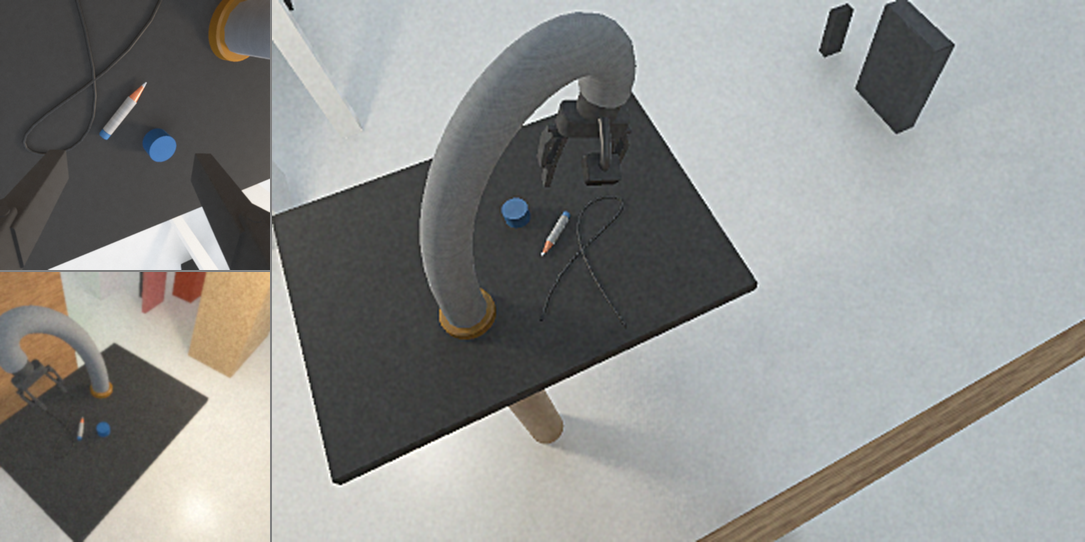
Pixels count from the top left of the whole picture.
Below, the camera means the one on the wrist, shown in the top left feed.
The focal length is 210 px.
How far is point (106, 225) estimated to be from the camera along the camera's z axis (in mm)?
399

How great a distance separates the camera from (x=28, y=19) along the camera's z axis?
8.80 inches

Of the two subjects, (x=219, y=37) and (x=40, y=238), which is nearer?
(x=219, y=37)

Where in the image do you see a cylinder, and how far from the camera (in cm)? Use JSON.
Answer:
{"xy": [159, 144], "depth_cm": 32.0}

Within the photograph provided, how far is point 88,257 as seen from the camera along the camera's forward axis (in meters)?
1.533

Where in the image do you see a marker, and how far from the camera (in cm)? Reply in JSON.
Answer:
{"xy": [121, 113], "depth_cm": 29.2}

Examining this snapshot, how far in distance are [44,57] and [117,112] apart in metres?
0.111

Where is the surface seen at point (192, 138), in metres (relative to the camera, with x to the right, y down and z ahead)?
(0.102, 0.006, 0.376)

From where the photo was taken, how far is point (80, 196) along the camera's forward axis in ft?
1.140

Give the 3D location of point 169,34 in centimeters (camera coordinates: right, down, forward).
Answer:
(4.7, -13.5, 28.2)

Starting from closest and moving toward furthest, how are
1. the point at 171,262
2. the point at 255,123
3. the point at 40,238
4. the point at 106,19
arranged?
the point at 106,19 < the point at 40,238 < the point at 255,123 < the point at 171,262

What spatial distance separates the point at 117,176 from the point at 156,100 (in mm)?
143

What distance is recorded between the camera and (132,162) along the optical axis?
0.354 meters

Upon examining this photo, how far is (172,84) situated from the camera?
31.5 cm

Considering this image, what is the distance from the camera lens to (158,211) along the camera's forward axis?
43.2 cm

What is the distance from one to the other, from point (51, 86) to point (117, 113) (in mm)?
90

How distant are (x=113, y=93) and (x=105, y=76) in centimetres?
2.6

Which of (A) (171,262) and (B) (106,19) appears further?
(A) (171,262)

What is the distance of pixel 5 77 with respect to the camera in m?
0.239
